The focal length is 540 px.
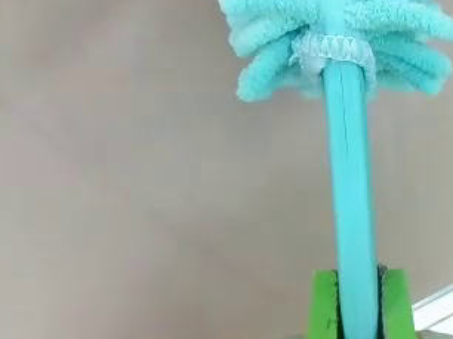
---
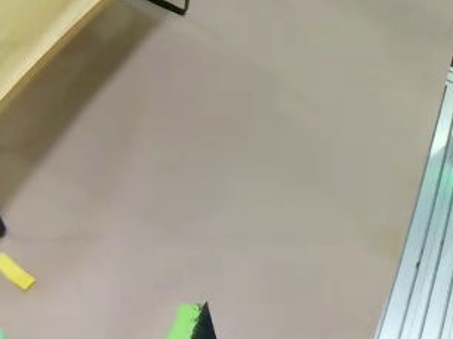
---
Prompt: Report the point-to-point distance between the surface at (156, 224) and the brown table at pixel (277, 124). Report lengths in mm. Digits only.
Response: 205

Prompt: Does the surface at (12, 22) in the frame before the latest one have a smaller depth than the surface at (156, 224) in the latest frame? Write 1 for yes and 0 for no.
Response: 1

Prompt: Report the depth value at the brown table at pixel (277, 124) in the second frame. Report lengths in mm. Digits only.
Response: 671

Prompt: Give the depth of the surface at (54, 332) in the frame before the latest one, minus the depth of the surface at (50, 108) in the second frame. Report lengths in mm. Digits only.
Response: -157

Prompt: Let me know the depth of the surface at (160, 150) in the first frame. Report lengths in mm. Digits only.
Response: 445

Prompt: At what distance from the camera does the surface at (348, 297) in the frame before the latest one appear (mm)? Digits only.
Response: 118

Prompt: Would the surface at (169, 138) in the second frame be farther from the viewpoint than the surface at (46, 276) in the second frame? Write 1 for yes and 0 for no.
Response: 1

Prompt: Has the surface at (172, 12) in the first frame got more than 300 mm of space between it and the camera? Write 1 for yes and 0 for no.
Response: 1

